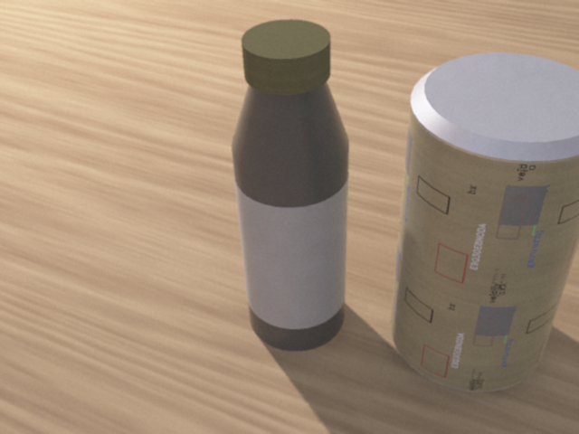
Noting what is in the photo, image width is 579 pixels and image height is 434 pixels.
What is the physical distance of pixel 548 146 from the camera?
202 mm

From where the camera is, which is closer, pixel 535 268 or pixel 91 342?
pixel 535 268

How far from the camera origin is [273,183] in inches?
9.48

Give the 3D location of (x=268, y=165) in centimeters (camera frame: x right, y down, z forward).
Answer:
(-0.7, -1.8, 23.8)

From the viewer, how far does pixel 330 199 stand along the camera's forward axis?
9.88 inches

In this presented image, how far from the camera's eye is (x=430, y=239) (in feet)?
0.783

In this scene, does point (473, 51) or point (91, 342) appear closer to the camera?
point (91, 342)

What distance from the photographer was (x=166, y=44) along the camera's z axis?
536mm

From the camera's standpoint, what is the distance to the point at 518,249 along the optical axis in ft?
0.737

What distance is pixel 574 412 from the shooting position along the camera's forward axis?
271 millimetres

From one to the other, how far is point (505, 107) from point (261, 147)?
8.1 centimetres

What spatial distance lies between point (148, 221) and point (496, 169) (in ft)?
0.709

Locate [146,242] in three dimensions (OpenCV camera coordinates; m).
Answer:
(-0.075, 0.014, 0.357)

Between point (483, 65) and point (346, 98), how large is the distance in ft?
0.748

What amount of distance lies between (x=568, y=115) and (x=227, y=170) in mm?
228

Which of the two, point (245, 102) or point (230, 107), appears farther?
point (230, 107)

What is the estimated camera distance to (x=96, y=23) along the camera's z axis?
22.44 inches
